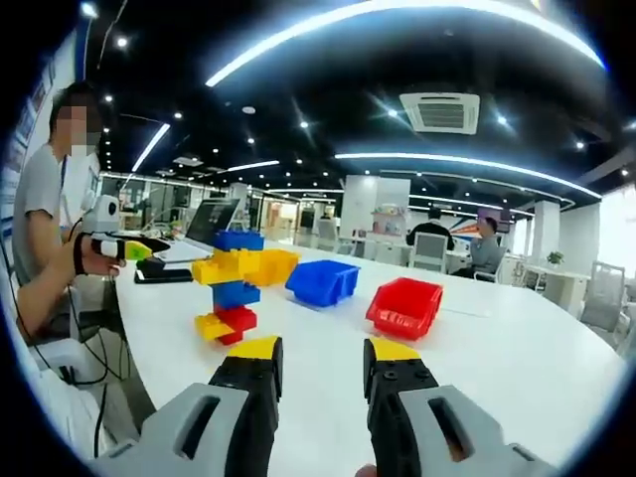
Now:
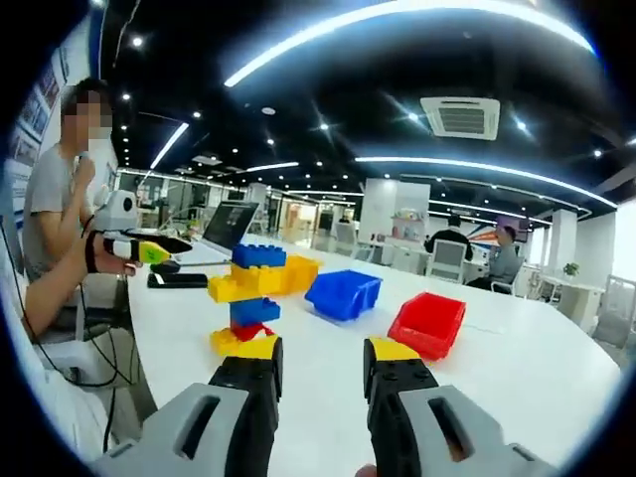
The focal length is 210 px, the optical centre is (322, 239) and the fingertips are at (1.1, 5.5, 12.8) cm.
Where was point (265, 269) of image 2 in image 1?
[244, 251]
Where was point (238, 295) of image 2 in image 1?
[219, 277]
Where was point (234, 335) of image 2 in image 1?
[217, 318]
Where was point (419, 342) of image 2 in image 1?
[396, 323]
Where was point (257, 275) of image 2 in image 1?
[237, 257]
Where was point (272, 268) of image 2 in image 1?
[251, 251]
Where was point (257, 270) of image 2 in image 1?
[237, 253]
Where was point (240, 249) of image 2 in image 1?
[222, 236]
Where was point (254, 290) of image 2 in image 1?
[235, 272]
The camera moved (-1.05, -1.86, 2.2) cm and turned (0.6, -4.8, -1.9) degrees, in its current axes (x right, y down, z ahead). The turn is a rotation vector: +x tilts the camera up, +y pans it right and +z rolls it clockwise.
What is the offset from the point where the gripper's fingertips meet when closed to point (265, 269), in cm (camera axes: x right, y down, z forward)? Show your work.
Match in image 1: (244, 251)
Lens distortion: small
With the camera's turn undone = (244, 251) rotated by (-0.6, 4.8, 1.9) degrees = (263, 251)
Shift in y = 251 − 269 = -18 px
Pixels from centre = 251 − 239 = 12 px
Depth = (focal length × move down − pixels from centre × move ahead) / shift = (210 × (-1.86) − 12 × 2.2) / (-18) = (-390.6 − 26.4) / (-18) = -417 / (-18) = 23.2 cm
Right of the camera ≈ -6.6 cm
Down from the camera ≈ 3.4 cm
From the fingertips = (right, down, depth) − fingertips = (-6.6, 3.4, 23.2) − (1.1, 5.5, 12.8) = (-7.7, -2.1, 10.4) cm
If I closed now, would that point be between the fingertips? no
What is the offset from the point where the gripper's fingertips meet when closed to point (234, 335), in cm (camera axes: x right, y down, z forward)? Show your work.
Match in image 1: (217, 318)
Lens distortion: too large to triangulate
Depth ≈ 23.4 cm
Right of the camera ≈ -11.5 cm
Down from the camera ≈ 12.4 cm
From the fingertips = (right, down, depth) − fingertips = (-11.5, 12.4, 23.4) − (1.1, 5.5, 12.8) = (-12.6, 6.9, 10.6) cm
If I closed now, would that point be between the fingertips? no
